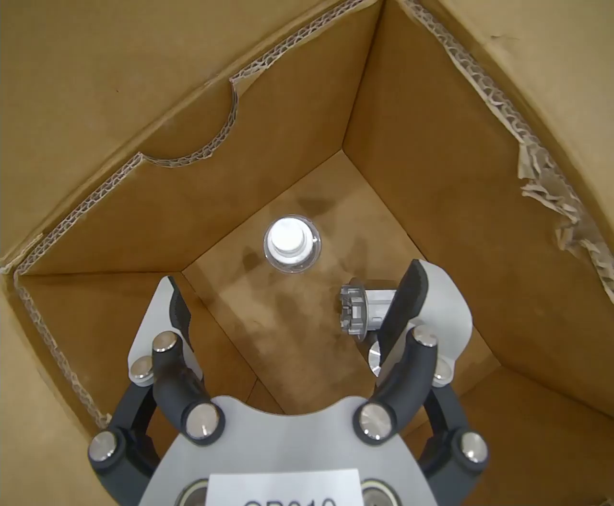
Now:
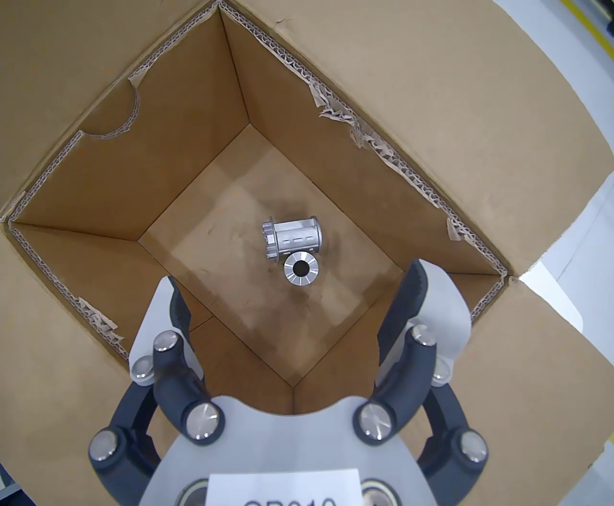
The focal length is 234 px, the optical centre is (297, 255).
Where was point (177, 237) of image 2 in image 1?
[230, 276]
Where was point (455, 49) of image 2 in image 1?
out of view
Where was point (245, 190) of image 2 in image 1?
[322, 231]
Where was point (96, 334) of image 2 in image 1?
hidden
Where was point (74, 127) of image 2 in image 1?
[131, 147]
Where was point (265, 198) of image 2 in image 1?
[344, 245]
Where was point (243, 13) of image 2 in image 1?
[431, 9]
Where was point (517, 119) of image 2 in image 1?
out of view
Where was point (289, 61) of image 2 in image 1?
[495, 101]
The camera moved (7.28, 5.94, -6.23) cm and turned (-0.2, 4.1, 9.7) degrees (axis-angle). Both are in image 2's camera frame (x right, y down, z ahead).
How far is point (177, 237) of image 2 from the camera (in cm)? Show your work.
In image 1: (230, 276)
Lens distortion: small
Corrected for the turn = (230, 276) rotated by (0.2, -4.1, -9.7) degrees = (216, 288)
Parallax in y = 288 - 237 = 51 px
Pixels from centre = 288 - 255 = 33 px
Depth = (focal length × move down - pixels from centre × move ahead) / parallax = (234 × 5.94 - 33 × (-6.23)) / 51 = (1389.96 - (-205.59)) / 51 = 1595.55 / 51 = 31.3 cm
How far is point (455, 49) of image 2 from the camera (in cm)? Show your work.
In image 1: out of view, so can't triangulate
Estimated depth ≈ 14.2 cm
